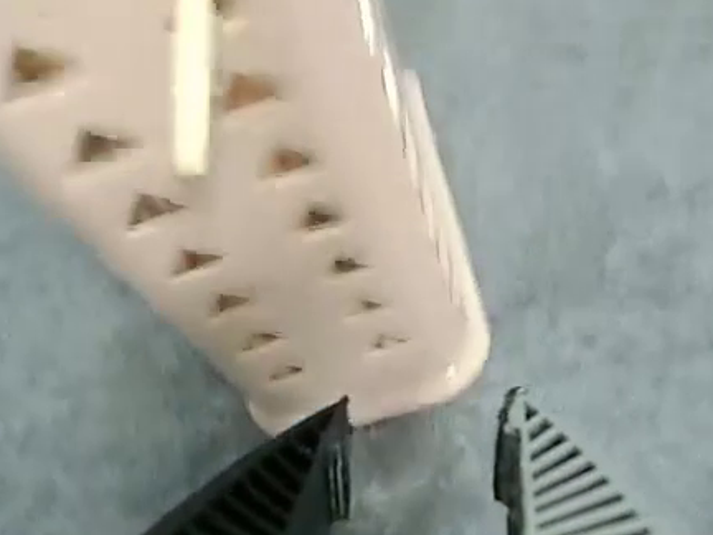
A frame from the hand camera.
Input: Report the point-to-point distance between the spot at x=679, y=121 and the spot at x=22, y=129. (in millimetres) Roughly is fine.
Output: 183
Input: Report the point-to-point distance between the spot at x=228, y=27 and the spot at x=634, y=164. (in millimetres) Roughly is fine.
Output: 150
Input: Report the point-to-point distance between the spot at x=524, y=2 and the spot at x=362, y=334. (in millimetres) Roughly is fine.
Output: 170
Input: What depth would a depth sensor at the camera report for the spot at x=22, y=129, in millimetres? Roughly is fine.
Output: 108
